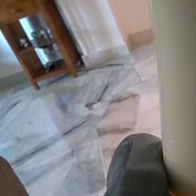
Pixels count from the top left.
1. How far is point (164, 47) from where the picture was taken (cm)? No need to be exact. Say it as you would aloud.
Six centimetres.
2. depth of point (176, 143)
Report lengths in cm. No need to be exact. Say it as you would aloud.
Seven centimetres.
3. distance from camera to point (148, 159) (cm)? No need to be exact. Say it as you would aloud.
Seven centimetres.
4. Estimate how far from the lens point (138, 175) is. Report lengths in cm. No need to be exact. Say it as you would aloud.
Seven centimetres.
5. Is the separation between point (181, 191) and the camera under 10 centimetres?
Yes.
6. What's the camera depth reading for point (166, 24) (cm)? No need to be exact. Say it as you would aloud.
Six centimetres.
